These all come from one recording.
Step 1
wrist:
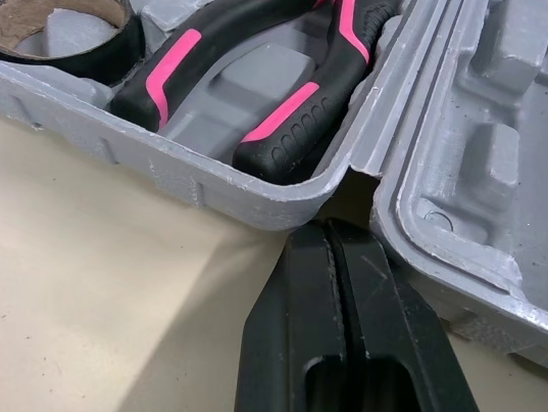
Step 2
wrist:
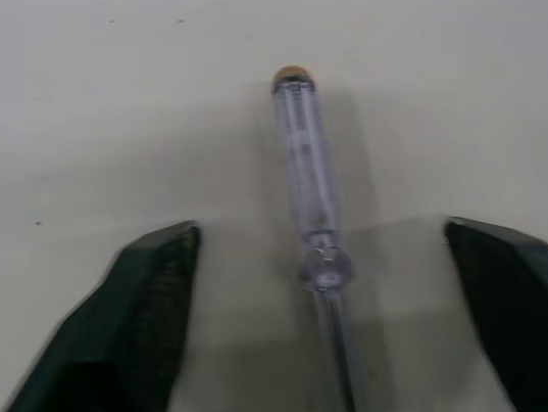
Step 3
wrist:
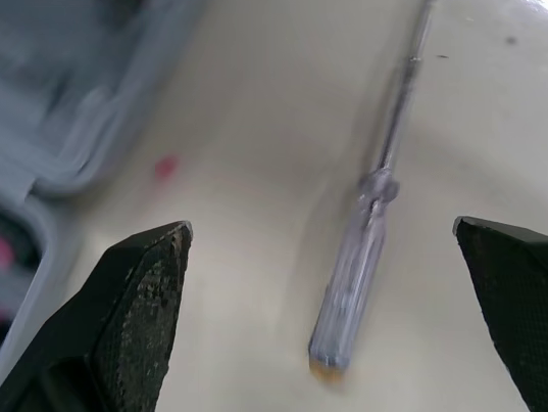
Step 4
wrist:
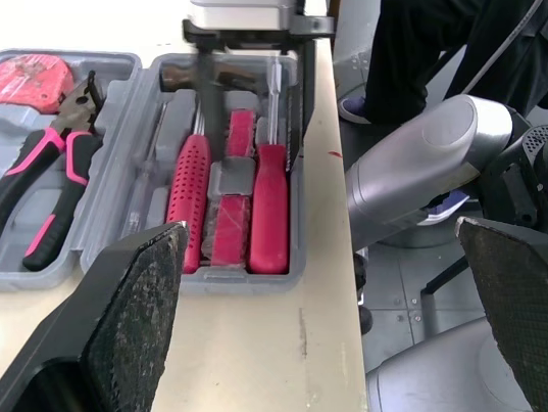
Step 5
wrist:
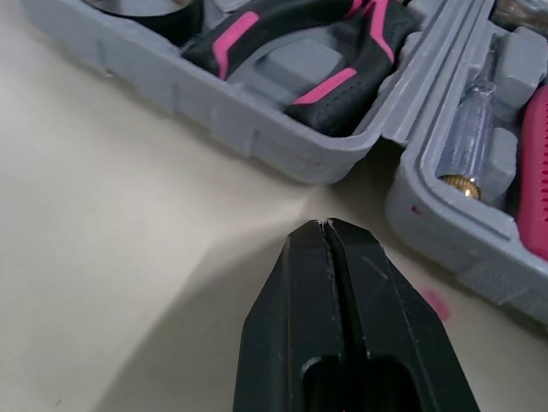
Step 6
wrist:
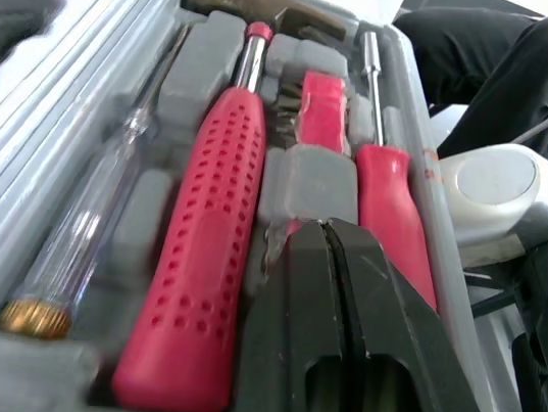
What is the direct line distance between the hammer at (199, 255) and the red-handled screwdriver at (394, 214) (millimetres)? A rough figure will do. roughly 58mm
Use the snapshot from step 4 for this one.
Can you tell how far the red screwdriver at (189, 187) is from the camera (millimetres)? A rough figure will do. roughly 240mm
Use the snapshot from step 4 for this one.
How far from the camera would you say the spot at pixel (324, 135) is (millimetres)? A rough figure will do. roughly 289mm
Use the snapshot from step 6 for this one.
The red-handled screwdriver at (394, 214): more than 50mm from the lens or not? yes
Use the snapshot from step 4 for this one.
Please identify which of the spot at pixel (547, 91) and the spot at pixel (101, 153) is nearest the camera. the spot at pixel (101, 153)
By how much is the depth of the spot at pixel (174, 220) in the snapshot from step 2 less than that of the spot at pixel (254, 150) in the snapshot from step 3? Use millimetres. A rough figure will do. 27mm
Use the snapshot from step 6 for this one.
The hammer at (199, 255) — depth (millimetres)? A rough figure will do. roughly 98mm
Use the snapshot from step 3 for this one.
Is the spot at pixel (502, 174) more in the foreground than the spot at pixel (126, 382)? no
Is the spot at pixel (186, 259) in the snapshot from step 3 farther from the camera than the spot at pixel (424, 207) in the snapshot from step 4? no
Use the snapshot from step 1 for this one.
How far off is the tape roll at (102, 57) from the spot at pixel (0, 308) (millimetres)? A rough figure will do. roughly 65mm
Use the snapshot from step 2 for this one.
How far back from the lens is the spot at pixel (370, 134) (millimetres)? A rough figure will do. roughly 119mm
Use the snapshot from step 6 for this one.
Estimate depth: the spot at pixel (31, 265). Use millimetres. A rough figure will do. roughly 91mm
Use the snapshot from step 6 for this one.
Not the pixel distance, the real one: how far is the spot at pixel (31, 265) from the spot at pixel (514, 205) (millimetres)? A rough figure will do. roughly 235mm
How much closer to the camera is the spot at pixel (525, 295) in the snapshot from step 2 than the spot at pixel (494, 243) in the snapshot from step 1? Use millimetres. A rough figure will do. 29mm
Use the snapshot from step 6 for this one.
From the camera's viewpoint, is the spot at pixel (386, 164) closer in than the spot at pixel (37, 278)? no
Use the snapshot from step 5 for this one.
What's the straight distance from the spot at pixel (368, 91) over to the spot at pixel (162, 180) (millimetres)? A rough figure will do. roughly 66mm
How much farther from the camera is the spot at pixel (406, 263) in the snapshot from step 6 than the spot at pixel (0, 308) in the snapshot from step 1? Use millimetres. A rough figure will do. 22mm
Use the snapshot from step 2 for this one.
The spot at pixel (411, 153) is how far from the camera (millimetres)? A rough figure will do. roughly 117mm
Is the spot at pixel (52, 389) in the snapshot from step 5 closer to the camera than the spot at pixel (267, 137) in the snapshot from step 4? yes
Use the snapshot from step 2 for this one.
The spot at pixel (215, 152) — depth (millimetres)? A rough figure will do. roughly 118mm
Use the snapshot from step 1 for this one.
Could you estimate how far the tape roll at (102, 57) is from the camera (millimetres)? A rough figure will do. roughly 105mm
